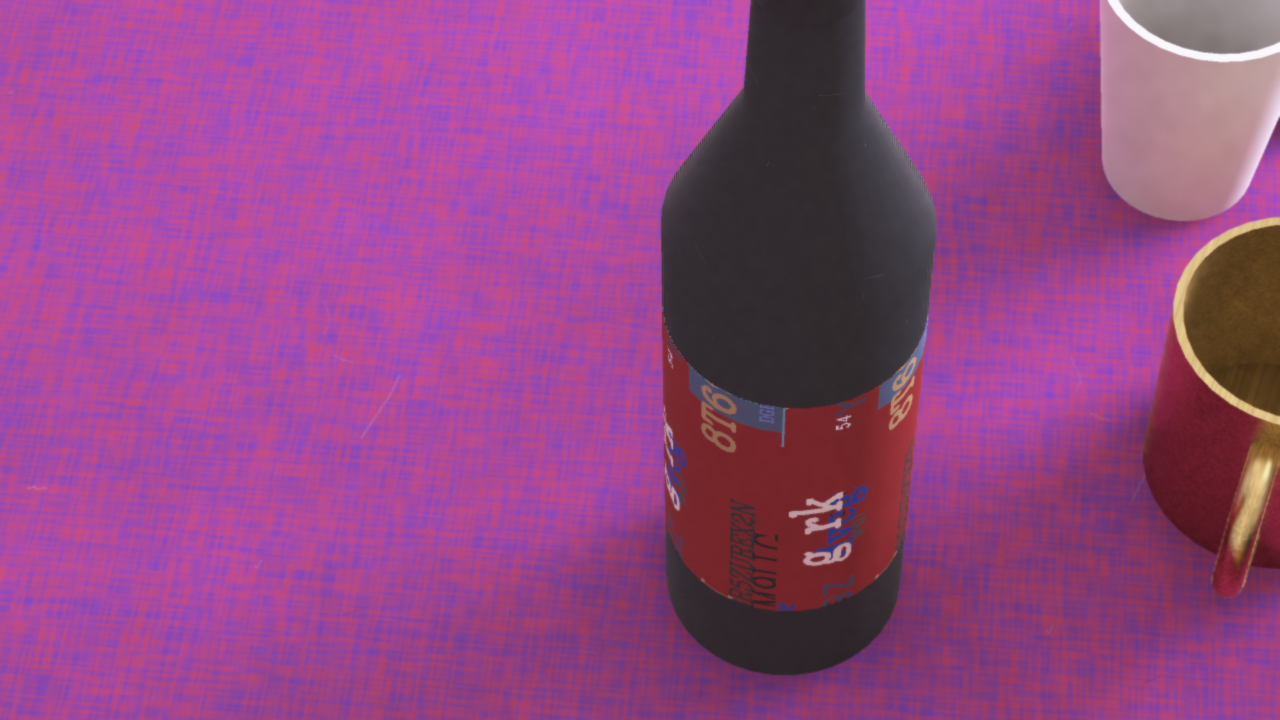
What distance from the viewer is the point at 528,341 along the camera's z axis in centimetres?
105.7

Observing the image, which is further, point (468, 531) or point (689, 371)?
point (468, 531)

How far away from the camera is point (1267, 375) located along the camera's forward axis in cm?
103.9

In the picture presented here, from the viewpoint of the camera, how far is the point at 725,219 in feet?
2.69

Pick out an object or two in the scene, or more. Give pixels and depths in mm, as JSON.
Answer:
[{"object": "mug", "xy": [1210, 428], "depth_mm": 957}]

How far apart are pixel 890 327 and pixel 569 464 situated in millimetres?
212

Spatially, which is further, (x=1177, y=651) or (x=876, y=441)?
(x=1177, y=651)

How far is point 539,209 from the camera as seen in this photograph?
109.0 cm

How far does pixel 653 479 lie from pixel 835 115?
25.7 cm

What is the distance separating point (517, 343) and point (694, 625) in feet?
0.43

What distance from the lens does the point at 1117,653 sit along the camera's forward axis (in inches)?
38.67

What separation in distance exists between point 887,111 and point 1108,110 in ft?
0.29

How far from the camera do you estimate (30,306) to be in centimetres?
106.8

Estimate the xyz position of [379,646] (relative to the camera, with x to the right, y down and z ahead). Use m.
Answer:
(-0.083, 0.092, 0.988)

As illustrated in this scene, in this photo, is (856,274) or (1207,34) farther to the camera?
(1207,34)

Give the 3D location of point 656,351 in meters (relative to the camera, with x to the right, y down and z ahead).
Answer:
(0.006, -0.003, 1.053)

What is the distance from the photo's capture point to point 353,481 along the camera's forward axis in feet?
3.36

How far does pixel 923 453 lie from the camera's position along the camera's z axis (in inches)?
40.45
